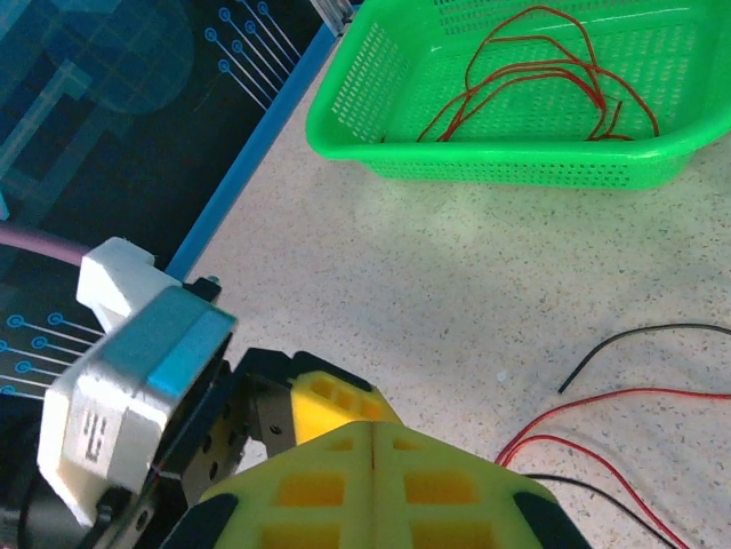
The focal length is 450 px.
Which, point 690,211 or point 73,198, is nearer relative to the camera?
point 690,211

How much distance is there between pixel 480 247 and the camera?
1.368 ft

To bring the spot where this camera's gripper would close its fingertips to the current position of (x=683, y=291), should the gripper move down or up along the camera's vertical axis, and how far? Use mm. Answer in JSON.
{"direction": "up", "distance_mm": 26}

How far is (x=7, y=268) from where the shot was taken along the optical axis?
541 millimetres

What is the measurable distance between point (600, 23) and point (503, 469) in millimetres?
517

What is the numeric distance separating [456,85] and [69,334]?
60.8cm

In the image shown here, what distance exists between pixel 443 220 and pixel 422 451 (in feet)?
1.28

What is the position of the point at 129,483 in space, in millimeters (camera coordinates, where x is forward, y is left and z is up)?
(129, 69, -60)

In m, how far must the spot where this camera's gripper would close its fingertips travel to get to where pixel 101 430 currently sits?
0.07

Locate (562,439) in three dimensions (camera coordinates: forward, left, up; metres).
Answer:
(0.313, -0.138, -0.113)

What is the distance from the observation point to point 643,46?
1.354 ft

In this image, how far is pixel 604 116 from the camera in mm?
401

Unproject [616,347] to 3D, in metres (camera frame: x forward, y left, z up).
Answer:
(0.326, -0.183, -0.050)

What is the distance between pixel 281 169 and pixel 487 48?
0.30 meters

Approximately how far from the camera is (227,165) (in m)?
0.71

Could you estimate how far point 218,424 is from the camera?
167 millimetres

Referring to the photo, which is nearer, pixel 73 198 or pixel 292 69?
pixel 73 198

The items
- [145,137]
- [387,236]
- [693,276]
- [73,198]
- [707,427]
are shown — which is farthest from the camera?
[145,137]

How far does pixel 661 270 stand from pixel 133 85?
63.2 cm

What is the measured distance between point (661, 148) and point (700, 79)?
155 mm

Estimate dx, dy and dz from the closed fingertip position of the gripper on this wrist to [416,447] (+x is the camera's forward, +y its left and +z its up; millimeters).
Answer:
(-15, -7, 5)

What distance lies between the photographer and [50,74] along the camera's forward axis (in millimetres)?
514

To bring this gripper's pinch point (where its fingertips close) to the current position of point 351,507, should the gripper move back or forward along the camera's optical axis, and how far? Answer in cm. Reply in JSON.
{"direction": "back", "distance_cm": 3.2}

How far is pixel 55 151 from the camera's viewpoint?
0.54m

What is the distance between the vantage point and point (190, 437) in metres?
0.16

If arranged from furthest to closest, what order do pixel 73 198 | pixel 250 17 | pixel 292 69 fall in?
pixel 292 69
pixel 250 17
pixel 73 198

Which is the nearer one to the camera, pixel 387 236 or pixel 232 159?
pixel 387 236
